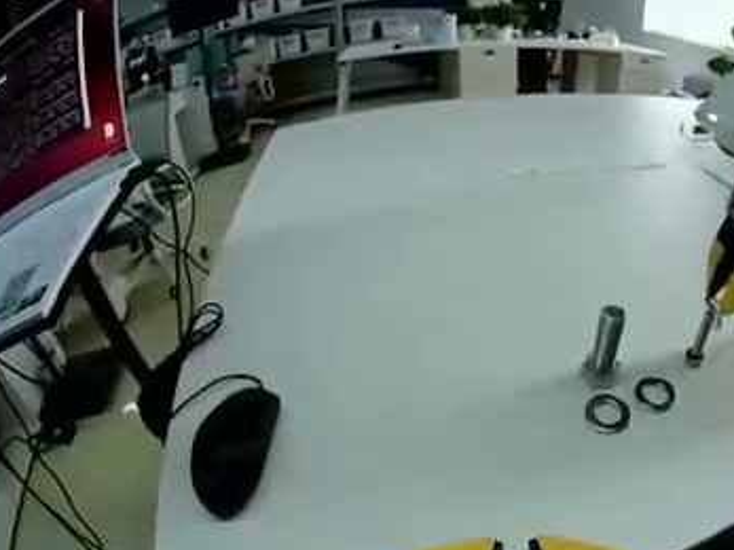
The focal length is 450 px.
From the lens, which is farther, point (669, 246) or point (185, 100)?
point (185, 100)

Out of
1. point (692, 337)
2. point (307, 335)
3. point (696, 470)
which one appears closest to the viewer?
point (696, 470)

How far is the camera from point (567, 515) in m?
0.233

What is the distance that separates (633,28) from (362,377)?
4611mm

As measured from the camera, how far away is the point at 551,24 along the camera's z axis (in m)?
3.146

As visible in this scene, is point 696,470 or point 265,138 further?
point 265,138

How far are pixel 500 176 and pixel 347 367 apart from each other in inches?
16.88

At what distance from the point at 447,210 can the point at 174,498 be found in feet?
1.555

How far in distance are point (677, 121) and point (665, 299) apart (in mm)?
827

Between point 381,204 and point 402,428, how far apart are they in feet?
1.287

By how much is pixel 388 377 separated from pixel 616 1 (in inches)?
193.08

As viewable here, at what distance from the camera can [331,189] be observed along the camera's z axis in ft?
2.422

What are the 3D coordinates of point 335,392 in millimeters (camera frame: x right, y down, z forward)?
(-29, 96, 368)

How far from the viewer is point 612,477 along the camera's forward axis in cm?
24.5

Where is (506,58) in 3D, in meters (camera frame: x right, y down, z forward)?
(0.827, -1.499, 2.690)

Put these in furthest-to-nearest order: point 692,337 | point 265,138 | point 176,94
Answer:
point 265,138 → point 176,94 → point 692,337

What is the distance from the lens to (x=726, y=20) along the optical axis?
2.153 metres

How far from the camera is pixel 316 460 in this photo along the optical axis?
317 mm

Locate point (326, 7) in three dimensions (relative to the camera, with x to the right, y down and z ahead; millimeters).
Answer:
(-675, -2960, 4388)

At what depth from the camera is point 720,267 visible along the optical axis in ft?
0.849

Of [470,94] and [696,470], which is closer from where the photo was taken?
[696,470]

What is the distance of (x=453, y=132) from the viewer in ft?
2.971

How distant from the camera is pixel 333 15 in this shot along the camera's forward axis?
4.437 meters
